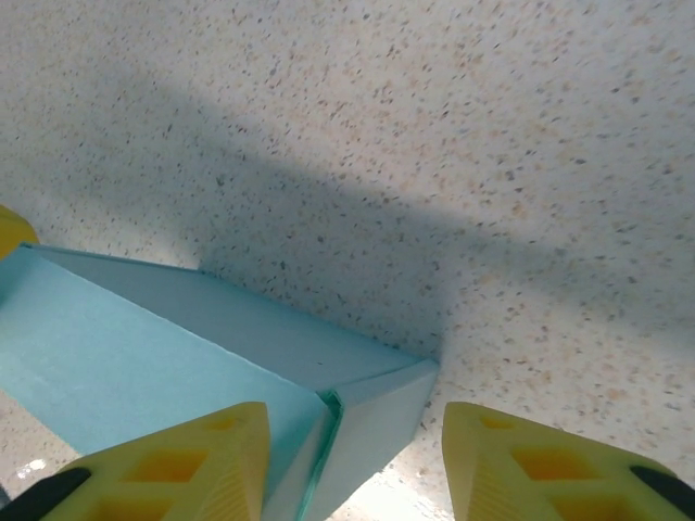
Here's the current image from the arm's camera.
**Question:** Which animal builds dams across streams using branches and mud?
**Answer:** The beaver

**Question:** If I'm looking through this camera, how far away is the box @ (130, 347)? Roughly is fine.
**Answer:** 5 inches

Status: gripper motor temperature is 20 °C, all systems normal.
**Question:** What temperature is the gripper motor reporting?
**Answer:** 20 °C

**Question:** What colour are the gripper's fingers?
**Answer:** The gripper's fingers are yellow.

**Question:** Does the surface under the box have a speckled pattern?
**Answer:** Yes, it's speckled.

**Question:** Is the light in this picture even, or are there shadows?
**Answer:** The light is uneven, with a soft shadow falling across the speckled surface.

